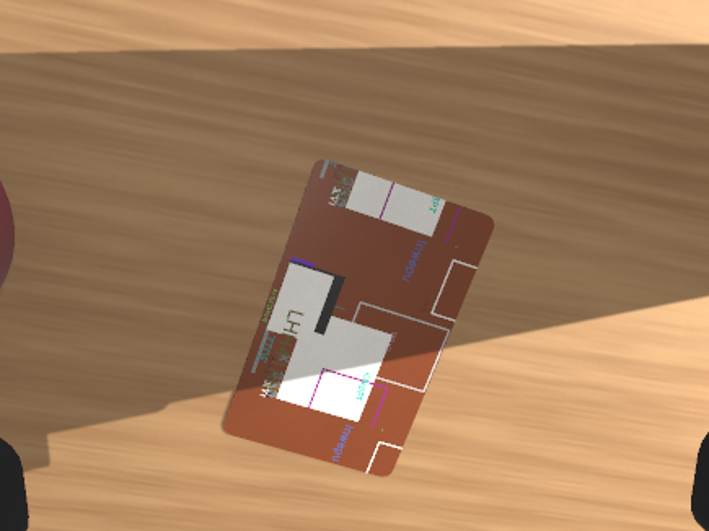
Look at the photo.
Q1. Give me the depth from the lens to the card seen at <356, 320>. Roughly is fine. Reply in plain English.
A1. The depth of the card seen at <356, 320> is 197 mm.

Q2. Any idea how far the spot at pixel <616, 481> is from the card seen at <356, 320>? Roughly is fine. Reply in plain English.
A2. As the crow flies, the spot at pixel <616, 481> to the card seen at <356, 320> is 102 mm.

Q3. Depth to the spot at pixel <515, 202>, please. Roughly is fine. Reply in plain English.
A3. In camera coordinates, the spot at pixel <515, 202> has a depth of 195 mm.

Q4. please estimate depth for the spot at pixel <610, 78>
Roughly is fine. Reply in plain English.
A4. The image puts the spot at pixel <610, 78> at a depth of 190 mm.

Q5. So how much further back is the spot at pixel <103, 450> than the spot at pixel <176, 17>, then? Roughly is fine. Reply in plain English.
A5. Relative to the camera, the spot at pixel <103, 450> is deeper than the spot at pixel <176, 17> by 27 mm.

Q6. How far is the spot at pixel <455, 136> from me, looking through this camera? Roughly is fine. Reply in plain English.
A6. As far as I can tell, the spot at pixel <455, 136> is 188 mm from the camera.

